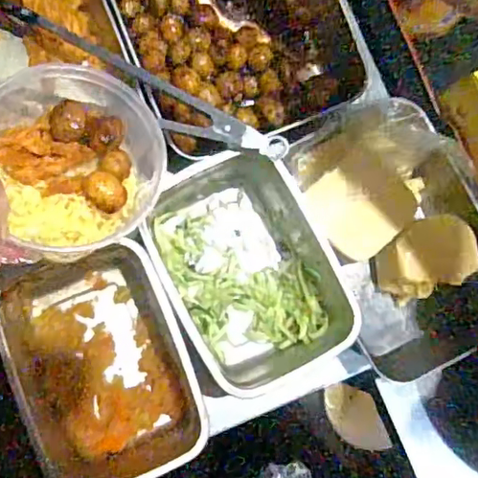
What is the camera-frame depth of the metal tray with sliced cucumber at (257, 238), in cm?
48.3
